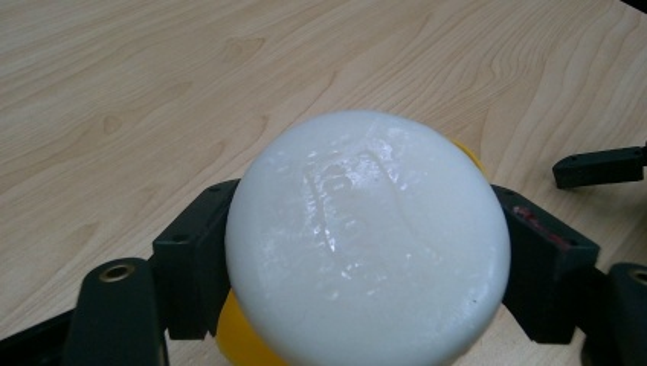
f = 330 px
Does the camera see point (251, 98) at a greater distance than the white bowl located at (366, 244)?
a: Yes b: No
a

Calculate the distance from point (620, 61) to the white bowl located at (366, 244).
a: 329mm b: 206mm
a

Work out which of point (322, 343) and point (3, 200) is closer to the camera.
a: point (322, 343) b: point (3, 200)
a

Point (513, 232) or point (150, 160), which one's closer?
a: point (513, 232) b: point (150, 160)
a

